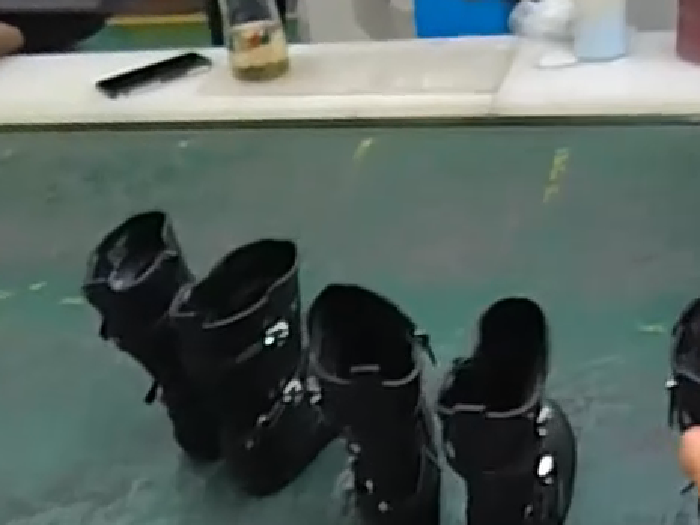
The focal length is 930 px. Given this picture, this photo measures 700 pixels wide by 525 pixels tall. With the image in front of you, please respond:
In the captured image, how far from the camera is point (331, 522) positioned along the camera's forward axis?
673mm

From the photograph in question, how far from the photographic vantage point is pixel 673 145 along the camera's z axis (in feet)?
3.666

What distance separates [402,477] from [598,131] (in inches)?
28.58

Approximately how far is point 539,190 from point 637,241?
173 mm

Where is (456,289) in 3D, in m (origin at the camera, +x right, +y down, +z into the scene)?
(0.104, 0.026, 0.896)

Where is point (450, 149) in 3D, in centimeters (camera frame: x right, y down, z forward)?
(13.0, -14.5, 119.3)

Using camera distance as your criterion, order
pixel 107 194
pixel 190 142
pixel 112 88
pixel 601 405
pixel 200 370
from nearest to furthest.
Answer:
1. pixel 200 370
2. pixel 601 405
3. pixel 107 194
4. pixel 190 142
5. pixel 112 88

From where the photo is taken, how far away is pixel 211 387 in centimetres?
62.9

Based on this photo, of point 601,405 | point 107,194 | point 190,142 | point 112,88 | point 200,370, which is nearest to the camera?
point 200,370

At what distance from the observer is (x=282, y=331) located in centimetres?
62.9

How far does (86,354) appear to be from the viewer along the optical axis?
884 mm

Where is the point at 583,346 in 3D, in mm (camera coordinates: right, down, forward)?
(203, 73, 795)

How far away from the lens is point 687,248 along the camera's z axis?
0.877m

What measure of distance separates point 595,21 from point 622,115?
0.479ft

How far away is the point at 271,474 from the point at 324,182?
21.88 inches

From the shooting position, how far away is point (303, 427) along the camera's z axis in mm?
693

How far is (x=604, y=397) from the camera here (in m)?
0.737

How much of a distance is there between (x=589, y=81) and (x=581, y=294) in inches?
18.78

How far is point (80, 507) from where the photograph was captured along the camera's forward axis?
0.719 meters

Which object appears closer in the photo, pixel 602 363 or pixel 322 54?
pixel 602 363

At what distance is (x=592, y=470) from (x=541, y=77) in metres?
0.720

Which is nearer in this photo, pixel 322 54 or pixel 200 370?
pixel 200 370
